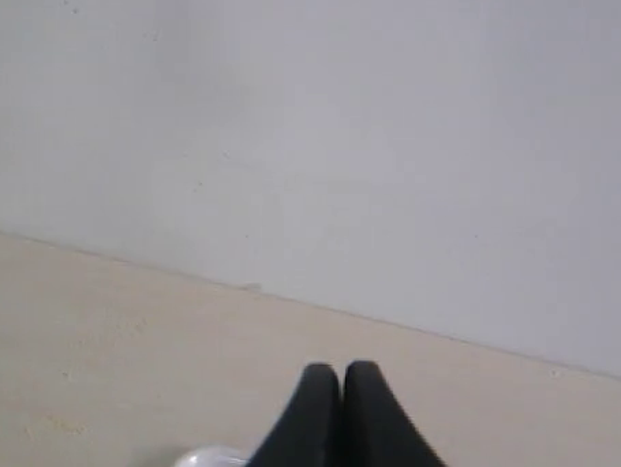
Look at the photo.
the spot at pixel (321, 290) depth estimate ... 76 cm
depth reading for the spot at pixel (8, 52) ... 75 cm
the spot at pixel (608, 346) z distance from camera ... 70 cm
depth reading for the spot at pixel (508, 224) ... 67 cm
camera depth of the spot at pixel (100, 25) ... 71 cm
